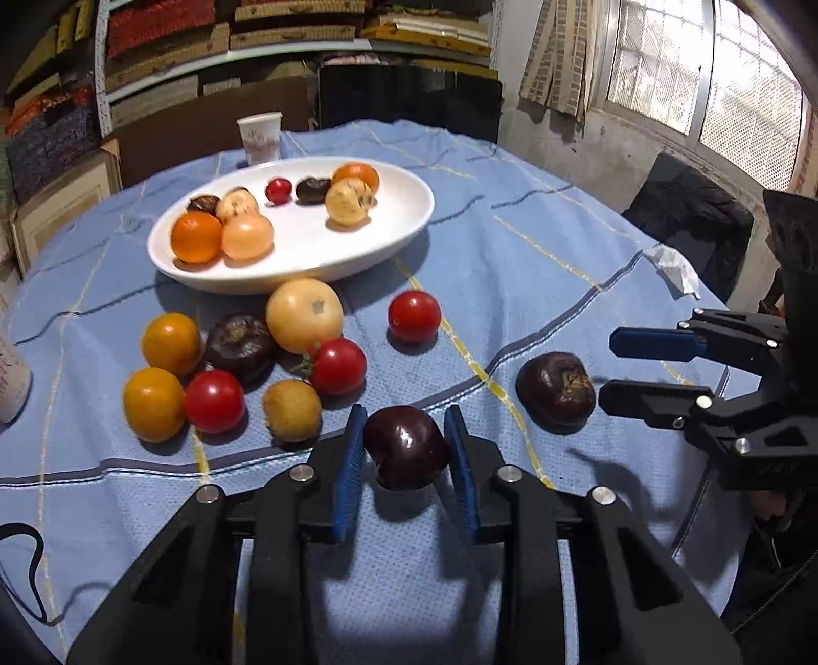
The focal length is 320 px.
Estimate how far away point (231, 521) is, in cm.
6.1
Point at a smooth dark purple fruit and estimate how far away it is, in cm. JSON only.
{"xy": [406, 448], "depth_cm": 10.3}
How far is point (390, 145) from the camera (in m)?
0.504
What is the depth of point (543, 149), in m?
1.332
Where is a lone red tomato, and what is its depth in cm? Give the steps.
Position in the image: (413, 315)
Opposite edges: (414, 289), (414, 345)
Span in pixels = 345 − 289 = 56 px
Physical span ≈ 3.1 cm
Depth = focal length × physical span / span in pixels = 320 × 3.1 / 56 = 17.7 cm
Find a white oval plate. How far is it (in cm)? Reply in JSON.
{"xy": [307, 277], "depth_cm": 16.6}
